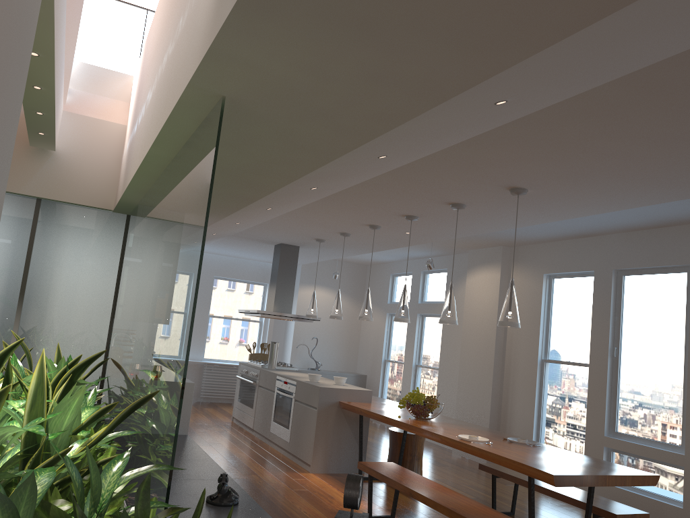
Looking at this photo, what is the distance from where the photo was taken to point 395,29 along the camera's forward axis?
1.80 metres

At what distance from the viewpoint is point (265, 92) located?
2.38 m

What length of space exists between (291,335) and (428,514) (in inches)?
234

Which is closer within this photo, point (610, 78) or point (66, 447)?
point (610, 78)

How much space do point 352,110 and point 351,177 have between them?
1.68 metres

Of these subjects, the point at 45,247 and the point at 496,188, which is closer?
the point at 496,188

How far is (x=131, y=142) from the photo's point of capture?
15.7ft

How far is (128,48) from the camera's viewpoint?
7.05m

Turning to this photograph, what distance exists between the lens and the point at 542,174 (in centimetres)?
389

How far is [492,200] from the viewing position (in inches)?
185

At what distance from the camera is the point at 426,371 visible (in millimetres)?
9047

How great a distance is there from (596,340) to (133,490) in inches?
208

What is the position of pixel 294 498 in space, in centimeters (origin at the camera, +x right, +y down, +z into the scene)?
(-41, 196, 490)

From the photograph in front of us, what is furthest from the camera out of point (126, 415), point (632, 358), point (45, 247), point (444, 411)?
point (444, 411)

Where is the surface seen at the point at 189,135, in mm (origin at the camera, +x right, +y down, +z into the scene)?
(-790, -629, 3038)

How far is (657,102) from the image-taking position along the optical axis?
268 centimetres

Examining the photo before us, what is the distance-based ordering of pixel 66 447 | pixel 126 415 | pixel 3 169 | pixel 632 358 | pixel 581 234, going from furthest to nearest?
pixel 581 234
pixel 632 358
pixel 66 447
pixel 126 415
pixel 3 169

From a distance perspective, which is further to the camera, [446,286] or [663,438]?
[446,286]

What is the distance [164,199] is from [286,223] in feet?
10.3

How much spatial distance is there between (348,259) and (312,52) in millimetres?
8563

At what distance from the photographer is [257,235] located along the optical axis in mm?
7735

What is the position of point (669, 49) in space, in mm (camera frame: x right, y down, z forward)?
(1167, -753, 2149)

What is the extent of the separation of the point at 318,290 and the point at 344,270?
0.64m
